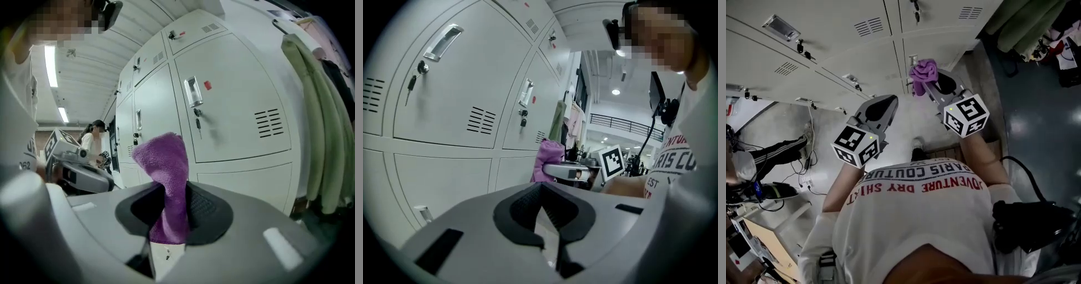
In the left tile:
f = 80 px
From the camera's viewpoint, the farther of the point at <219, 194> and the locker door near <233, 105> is the locker door near <233, 105>.
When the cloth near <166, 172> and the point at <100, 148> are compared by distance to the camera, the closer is the cloth near <166, 172>.
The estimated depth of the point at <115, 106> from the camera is 221.1 cm.
